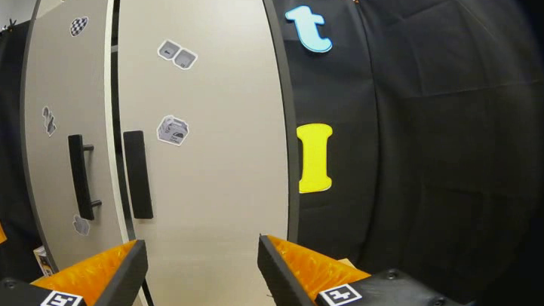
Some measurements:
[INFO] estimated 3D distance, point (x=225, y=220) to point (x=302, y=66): 82.2 cm
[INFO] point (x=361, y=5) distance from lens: 99.1 cm
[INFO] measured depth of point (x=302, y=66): 96.2 cm
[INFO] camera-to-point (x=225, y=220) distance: 36.6 cm
